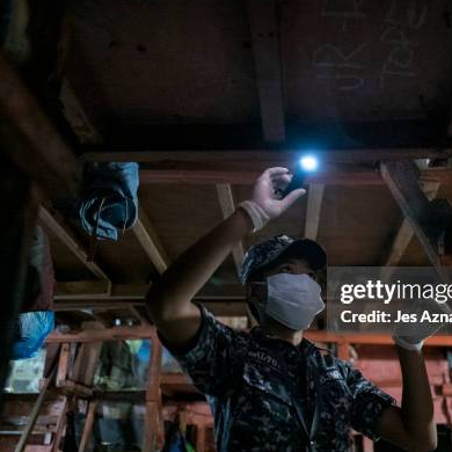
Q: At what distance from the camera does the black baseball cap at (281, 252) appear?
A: 1854 millimetres, roughly.
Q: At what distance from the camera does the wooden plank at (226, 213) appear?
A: 3057 millimetres, roughly.
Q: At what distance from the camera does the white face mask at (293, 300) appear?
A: 1784 millimetres, roughly.
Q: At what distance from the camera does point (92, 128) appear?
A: 1533 millimetres, roughly.
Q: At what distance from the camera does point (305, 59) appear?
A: 1406 millimetres, roughly.
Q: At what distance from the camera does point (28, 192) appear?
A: 1302 millimetres, roughly.
